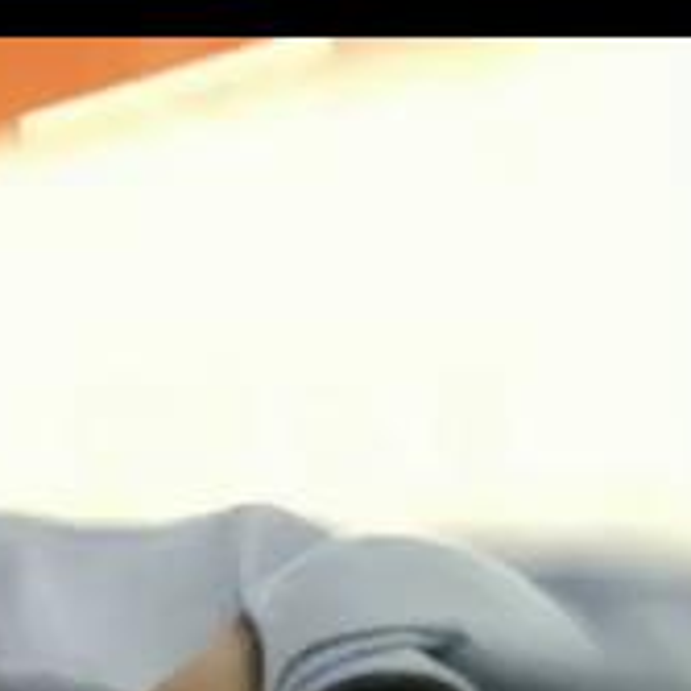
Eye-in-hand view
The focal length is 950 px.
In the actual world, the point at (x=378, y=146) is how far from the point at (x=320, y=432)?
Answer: About 15.9 cm
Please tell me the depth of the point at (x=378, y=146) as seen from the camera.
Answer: About 53.4 cm
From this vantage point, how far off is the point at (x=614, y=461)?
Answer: About 44.8 cm
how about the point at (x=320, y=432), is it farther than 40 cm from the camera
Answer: Yes
